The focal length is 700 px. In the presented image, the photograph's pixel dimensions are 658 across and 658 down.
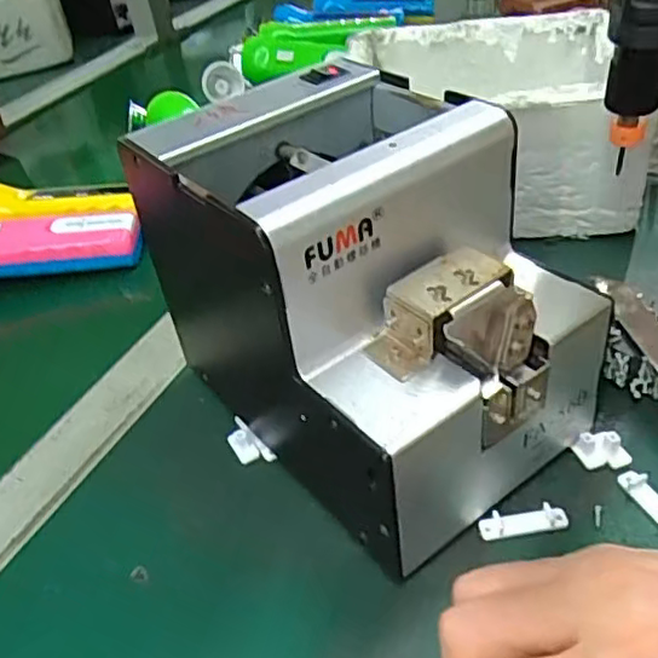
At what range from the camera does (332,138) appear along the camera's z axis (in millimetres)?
335

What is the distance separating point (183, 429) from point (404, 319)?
0.514ft

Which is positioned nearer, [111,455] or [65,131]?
[111,455]

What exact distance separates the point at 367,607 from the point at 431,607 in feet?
0.083

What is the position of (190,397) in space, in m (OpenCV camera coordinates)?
(-0.076, 0.038, 0.387)

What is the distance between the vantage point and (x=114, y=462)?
1.166 ft

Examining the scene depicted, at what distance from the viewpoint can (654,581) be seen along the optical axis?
7.77 inches

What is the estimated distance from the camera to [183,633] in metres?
0.280

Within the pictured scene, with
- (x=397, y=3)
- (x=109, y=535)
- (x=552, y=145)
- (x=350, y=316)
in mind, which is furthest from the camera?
(x=397, y=3)

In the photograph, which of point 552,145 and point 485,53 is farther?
point 485,53

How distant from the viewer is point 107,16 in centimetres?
91.7

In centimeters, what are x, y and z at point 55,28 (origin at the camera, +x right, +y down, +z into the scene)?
(-32.7, -35.9, 84.0)

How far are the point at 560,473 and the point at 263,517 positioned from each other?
137mm

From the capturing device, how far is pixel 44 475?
351 mm

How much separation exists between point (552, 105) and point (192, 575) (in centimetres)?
31.3

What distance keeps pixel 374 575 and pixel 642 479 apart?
126mm

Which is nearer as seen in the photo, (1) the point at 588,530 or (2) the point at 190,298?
(1) the point at 588,530

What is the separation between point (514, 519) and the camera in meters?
0.302

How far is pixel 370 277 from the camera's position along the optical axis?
282mm

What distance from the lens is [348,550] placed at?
11.79 inches

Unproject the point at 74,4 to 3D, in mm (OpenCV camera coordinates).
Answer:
(-331, -422, 914)

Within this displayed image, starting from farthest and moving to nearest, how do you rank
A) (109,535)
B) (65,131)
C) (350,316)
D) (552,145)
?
(65,131) > (552,145) > (109,535) > (350,316)

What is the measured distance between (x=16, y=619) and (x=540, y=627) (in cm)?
21.5
